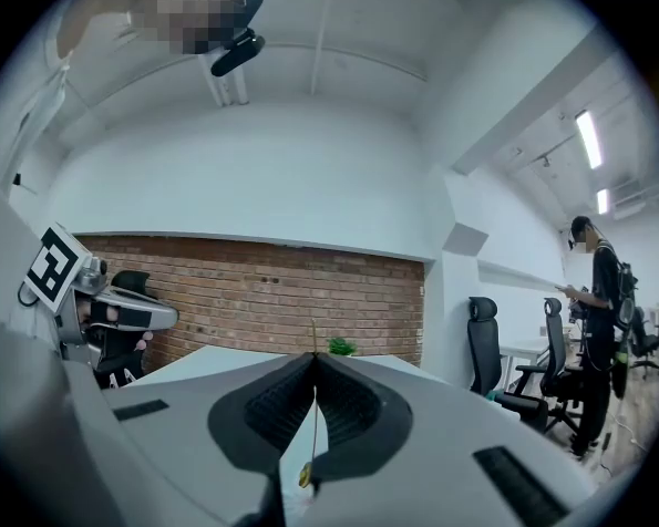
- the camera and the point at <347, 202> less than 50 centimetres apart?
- no
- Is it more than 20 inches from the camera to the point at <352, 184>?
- yes
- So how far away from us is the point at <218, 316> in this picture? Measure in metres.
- It's 0.857 metres away.
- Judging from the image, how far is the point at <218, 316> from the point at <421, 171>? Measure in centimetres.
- roughly 188.0 centimetres
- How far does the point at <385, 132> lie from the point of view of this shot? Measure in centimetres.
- 129.5 centimetres or so.
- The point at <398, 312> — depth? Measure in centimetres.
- 108.1 centimetres.
